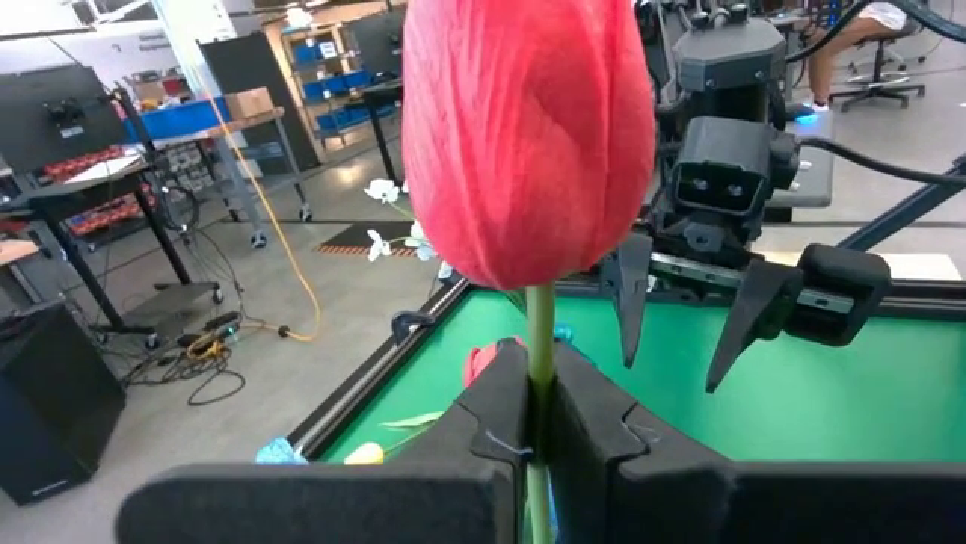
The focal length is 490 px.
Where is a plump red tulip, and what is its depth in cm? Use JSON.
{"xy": [529, 111], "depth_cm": 7.2}
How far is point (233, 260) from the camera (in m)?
3.97
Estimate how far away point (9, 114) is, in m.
2.43
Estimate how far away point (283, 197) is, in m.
5.18
